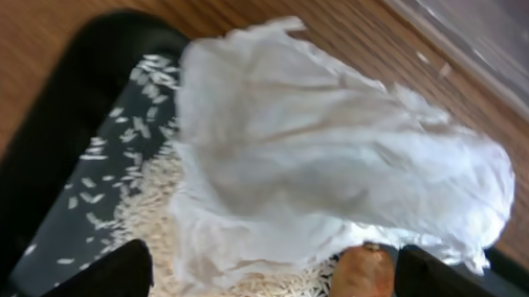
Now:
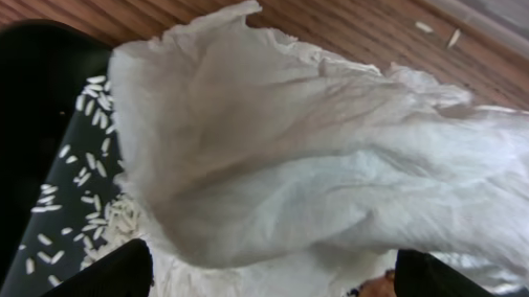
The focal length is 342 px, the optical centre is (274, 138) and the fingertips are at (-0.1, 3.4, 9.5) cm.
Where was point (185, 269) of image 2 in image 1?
[206, 221]
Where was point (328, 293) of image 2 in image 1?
[316, 254]
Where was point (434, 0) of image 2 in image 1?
[434, 38]
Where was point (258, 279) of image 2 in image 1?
[264, 236]
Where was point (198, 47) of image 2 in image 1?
[255, 50]
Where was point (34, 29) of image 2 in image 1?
[119, 16]
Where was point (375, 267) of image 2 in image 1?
[356, 237]
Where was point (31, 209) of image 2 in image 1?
[80, 156]
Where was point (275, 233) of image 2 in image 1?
[291, 198]
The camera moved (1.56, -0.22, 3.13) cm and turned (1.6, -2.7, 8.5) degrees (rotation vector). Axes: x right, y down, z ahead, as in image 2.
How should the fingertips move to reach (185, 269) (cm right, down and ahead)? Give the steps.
Match in image 1: (206, 221)
Lens distortion: small
Without the rotation = (206, 221) rotated by (-1.6, 2.7, -8.5) degrees = (236, 238)
Parallax in x = 236 - 185 = 51 px
Pixels from centre = 236 - 274 = -38 px
Depth = (focal length * move right - pixels from centre * move ahead) / parallax = (342 * 1.56 - (-38) * 3.13) / 51 = (533.52 - (-118.94)) / 51 = 652.46 / 51 = 12.8 cm
Right of the camera = (x - centre x) * depth / focal length = (185 - 274) * 12.8 / 342 = -3.3 cm
Down from the camera = (y - centre y) * depth / focal length = (269 - 138) * 12.8 / 342 = 4.9 cm
From the fingertips = (right, down, depth) - fingertips = (-3.3, 4.9, 12.8) - (-0.1, 3.4, 9.5) = (-3.2, 1.5, 3.3) cm
If I closed now, would that point be between the fingertips? no
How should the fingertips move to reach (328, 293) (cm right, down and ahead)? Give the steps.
Match in image 1: (316, 254)
Lens distortion: small
Without the rotation = (316, 254) rotated by (-1.6, 2.7, -8.5) degrees = (351, 257)
Parallax in y = 257 - 293 = -36 px
Pixels from centre = 257 - 138 = 119 px
Depth = (focal length * move down - pixels from centre * move ahead) / parallax = (342 * (-0.22) - 119 * 3.13) / (-36) = (-75.24 - 372.47) / (-36) = -447.71 / (-36) = 12.4 cm
Right of the camera = (x - centre x) * depth / focal length = (328 - 274) * 12.4 / 342 = 2.0 cm
Down from the camera = (y - centre y) * depth / focal length = (293 - 138) * 12.4 / 342 = 5.6 cm
From the fingertips = (right, down, depth) - fingertips = (2.0, 5.6, 12.4) - (-0.1, 3.4, 9.5) = (2.1, 2.2, 2.9) cm
If I closed now, would that point be between the fingertips? no
